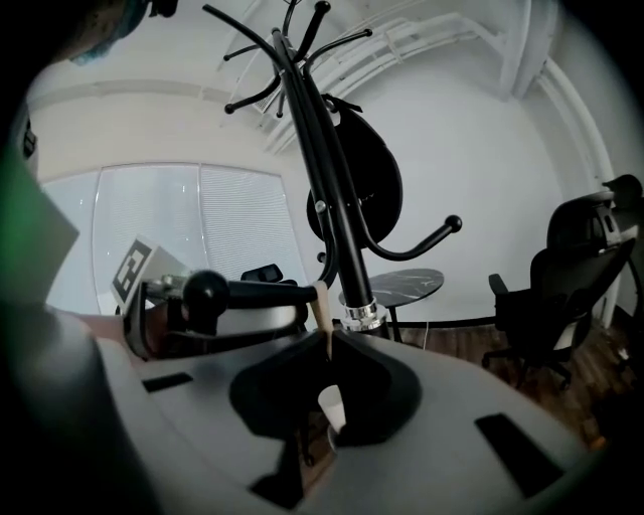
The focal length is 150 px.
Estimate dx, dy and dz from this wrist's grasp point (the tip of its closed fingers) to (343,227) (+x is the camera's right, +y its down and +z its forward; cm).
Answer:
(2.4, -8.0, 3.9)

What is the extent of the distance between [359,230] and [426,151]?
158.8cm

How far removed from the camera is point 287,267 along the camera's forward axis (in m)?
1.828

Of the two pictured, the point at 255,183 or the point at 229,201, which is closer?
the point at 229,201

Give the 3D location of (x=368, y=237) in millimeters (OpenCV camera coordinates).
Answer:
(44, -18, 156)

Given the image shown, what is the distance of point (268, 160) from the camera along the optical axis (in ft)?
6.125

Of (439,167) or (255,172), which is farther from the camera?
(255,172)

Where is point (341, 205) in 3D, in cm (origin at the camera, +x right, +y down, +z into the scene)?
(1.5, -4.9, 14.6)

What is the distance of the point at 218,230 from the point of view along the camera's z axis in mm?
1331

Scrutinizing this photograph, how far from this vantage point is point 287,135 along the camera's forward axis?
1.677 metres

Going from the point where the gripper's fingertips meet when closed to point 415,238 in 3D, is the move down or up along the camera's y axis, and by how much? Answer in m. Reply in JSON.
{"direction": "up", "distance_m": 0.207}

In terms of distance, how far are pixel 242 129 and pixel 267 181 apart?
0.930 meters

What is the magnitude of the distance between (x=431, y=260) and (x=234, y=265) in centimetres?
189.5

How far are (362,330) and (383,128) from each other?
6.291 ft

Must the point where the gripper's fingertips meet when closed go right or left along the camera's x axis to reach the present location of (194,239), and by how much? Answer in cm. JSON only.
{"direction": "left", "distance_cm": 122.9}

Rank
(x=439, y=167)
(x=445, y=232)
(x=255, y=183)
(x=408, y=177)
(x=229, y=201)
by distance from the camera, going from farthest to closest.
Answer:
(x=255, y=183), (x=229, y=201), (x=408, y=177), (x=439, y=167), (x=445, y=232)

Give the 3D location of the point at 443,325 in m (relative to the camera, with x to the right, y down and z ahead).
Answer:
(1.158, 0.699, 1.212)

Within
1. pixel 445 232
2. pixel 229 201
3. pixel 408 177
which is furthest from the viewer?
pixel 229 201

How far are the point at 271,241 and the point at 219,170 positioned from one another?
104.2 centimetres

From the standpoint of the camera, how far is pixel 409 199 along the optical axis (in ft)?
4.217

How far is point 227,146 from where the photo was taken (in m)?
1.464

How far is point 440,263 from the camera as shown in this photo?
1.186 metres

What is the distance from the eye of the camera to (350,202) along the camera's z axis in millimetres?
152

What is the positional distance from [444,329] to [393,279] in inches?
32.77

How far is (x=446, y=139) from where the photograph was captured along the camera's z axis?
3.090 ft

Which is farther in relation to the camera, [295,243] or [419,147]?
[295,243]

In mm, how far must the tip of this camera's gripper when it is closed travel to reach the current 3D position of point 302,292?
28
